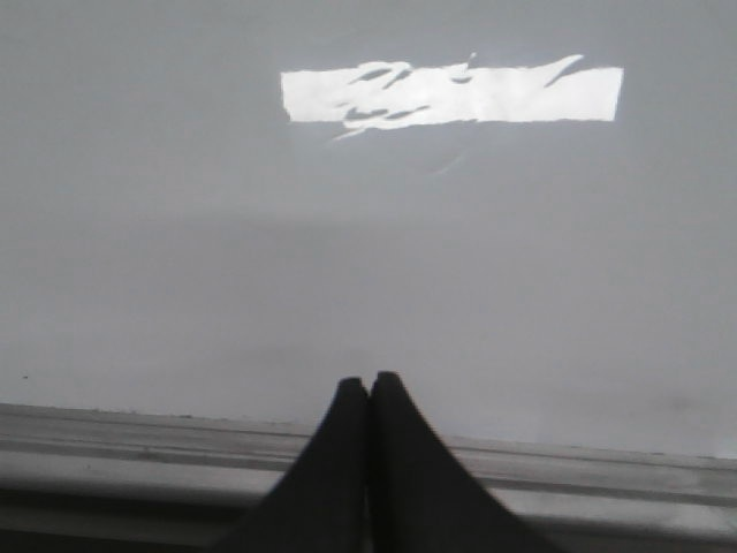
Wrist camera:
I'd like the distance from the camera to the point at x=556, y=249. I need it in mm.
Somewhere near 161 millimetres.
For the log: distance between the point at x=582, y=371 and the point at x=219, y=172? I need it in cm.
Straight line: 11.8 centimetres.
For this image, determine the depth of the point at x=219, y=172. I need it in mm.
About 166 millimetres from the camera.
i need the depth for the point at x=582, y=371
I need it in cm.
15.7 centimetres or so.
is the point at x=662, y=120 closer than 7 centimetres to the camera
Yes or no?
No.
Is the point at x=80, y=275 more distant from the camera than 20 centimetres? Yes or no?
No.
